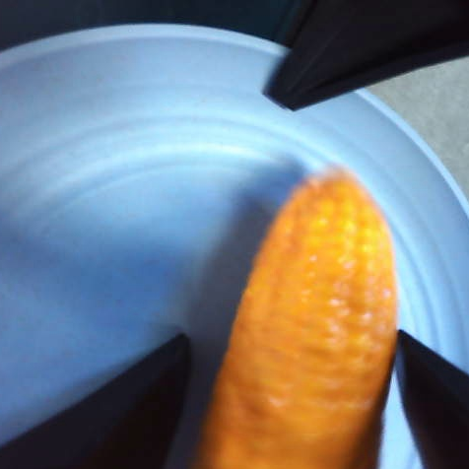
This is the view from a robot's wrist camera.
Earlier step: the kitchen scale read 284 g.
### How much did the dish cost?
Can't tell from a photo.

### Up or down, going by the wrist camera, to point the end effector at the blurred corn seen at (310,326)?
Move up in the image.

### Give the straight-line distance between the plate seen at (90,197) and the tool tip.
Approximately 7.1 centimetres.

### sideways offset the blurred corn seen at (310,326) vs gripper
Should be 0.3 centimetres to the right.

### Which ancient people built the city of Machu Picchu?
The Inca built Machu Picchu.

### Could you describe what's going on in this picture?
An orange-yellow ear of corn is over a round, pale bluish plate-like dish, with dark gripper fingers around it. The picture is a little blurry, and a patch of grey surface shows at the upper right.

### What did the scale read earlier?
284 g

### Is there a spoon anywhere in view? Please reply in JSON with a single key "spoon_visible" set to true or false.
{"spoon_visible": false}

